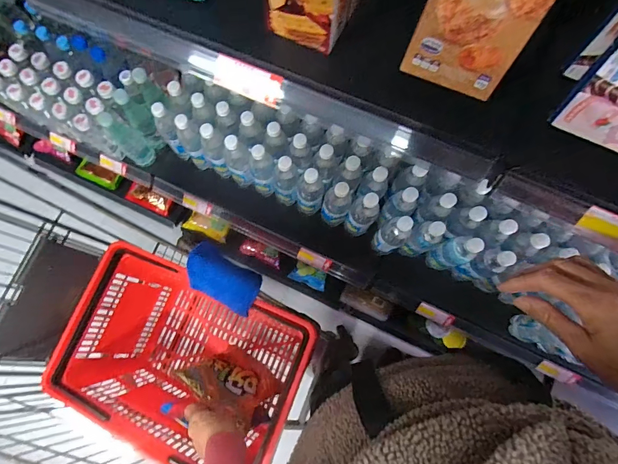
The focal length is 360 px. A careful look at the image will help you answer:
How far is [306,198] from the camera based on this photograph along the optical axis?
2.841ft

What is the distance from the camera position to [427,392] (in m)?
0.359

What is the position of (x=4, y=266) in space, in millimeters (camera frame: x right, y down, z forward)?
(-585, 66, 648)

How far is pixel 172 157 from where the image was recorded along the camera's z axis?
3.246ft

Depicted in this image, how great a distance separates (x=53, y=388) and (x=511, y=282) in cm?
78.8

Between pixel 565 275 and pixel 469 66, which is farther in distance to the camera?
pixel 469 66

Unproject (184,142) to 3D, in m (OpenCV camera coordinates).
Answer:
(-0.304, -0.218, 0.848)

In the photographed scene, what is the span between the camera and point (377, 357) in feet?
4.054

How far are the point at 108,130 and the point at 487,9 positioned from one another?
0.875m

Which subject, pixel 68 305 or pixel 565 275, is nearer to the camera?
pixel 565 275

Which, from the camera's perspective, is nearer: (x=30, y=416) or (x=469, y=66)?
(x=469, y=66)

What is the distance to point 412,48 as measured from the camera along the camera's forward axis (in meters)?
0.404

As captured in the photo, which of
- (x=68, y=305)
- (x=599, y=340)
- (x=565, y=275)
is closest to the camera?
(x=599, y=340)

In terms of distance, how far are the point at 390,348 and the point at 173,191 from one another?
87.0 centimetres

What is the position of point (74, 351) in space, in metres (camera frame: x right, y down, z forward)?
(-0.469, 0.237, 0.683)

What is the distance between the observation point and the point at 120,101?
0.822 meters

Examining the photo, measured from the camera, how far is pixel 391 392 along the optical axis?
14.48 inches

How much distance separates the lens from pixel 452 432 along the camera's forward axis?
255mm

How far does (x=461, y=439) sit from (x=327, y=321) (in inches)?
41.67

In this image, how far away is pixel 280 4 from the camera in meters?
0.405

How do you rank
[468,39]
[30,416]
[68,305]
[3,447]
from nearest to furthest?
[468,39]
[3,447]
[30,416]
[68,305]

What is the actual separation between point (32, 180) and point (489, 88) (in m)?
0.786

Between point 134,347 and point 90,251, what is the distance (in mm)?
245
